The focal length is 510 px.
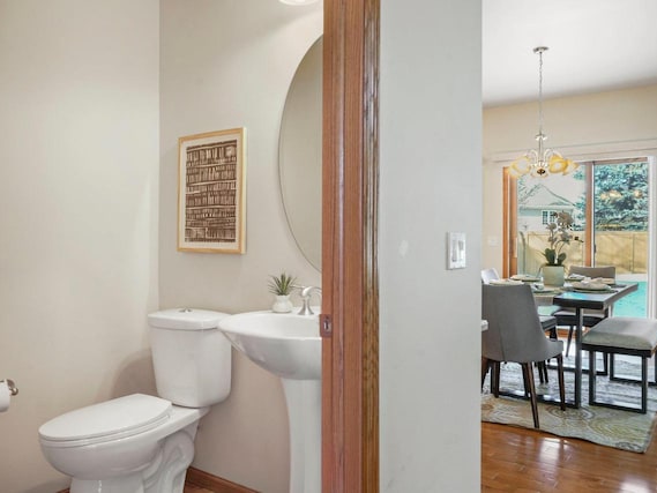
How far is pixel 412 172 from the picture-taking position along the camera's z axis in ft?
4.24

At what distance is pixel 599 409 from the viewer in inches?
126

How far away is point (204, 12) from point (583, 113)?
14.7 feet

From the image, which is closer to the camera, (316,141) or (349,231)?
(349,231)

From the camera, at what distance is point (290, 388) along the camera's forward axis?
67.9 inches

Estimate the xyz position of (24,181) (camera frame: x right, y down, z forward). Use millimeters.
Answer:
(-1239, -264, 2119)

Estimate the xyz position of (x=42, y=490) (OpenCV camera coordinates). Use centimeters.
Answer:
(-120, 102, 217)

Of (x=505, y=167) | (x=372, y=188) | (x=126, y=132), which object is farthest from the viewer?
(x=505, y=167)

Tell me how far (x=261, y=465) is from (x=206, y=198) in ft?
3.89

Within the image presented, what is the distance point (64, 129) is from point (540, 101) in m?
4.81

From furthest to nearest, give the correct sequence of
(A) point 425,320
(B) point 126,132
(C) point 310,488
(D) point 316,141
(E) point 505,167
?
1. (E) point 505,167
2. (B) point 126,132
3. (D) point 316,141
4. (C) point 310,488
5. (A) point 425,320

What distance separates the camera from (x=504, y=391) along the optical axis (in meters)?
3.52

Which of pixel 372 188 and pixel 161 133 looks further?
pixel 161 133

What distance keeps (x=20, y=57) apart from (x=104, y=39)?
0.39 metres

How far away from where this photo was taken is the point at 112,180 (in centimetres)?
239

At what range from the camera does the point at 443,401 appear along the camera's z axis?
1452mm

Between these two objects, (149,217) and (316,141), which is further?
(149,217)

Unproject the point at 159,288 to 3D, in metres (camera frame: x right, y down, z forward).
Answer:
(-0.84, 0.21, 2.57)

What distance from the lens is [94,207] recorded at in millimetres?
2337

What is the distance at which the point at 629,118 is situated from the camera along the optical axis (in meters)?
5.14

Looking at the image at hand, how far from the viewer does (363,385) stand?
1.11 metres

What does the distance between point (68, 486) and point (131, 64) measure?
6.31 feet

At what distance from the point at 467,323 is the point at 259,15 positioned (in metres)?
1.51
